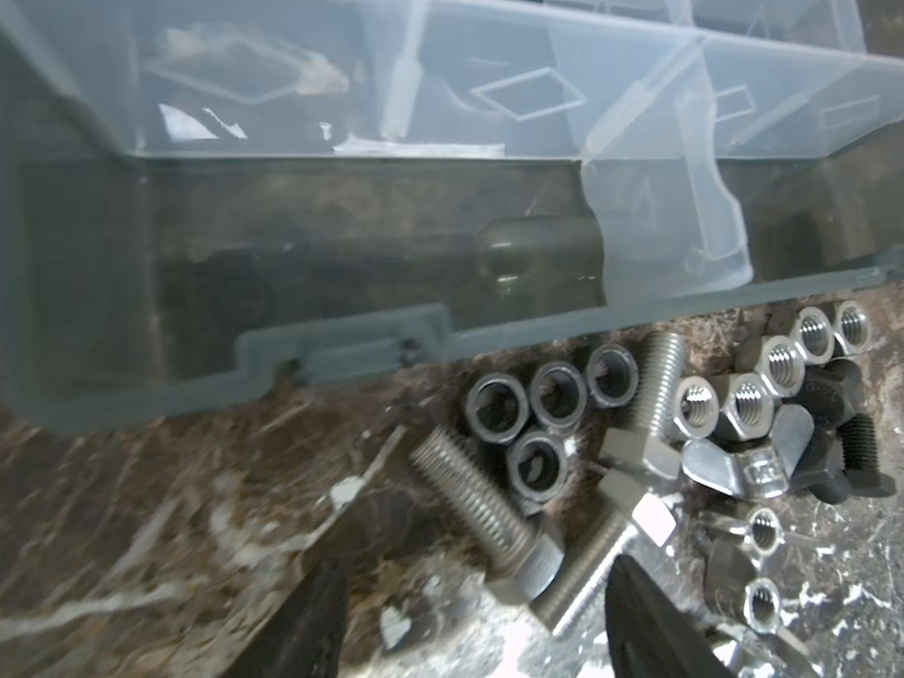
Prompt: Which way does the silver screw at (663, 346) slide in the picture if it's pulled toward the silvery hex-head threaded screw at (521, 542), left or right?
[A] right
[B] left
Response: B

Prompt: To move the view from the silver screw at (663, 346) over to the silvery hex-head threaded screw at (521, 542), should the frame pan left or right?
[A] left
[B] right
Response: A

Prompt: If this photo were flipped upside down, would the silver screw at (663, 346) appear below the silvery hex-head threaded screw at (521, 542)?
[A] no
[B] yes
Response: B

